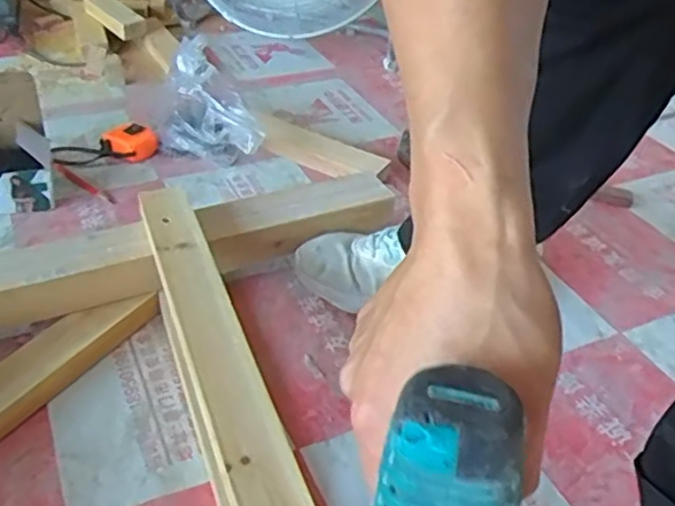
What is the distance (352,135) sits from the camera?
1.12m

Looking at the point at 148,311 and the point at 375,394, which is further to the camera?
the point at 148,311

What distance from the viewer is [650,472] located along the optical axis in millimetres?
536

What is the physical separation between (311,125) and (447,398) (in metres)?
0.95

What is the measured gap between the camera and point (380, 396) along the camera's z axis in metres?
0.27

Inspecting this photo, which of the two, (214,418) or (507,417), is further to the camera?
(214,418)

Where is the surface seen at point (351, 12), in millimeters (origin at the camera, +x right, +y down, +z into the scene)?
(26, -446, 1239)

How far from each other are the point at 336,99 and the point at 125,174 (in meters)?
0.42

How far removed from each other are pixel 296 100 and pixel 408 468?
1032 mm

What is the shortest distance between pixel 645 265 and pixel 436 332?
0.74 m

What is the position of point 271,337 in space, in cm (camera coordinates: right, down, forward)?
(-7.3, 9.4, 74.8)

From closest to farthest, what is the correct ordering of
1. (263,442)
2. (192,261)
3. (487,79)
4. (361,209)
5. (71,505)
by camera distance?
(487,79) < (263,442) < (71,505) < (192,261) < (361,209)

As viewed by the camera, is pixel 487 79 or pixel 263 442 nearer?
pixel 487 79

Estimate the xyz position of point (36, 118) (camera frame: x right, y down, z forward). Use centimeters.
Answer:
(-40.6, -18.1, 88.9)

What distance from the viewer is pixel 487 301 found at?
256mm

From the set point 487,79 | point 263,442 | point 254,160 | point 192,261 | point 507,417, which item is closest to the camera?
point 507,417

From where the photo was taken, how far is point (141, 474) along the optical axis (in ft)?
2.00

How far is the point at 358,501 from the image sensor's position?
2.003 feet

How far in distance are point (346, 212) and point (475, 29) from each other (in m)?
0.56

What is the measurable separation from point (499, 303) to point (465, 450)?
7.0 cm

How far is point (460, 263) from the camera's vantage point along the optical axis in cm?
25.8

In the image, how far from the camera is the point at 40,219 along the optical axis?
33.85 inches

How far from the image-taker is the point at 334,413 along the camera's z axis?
0.68 m
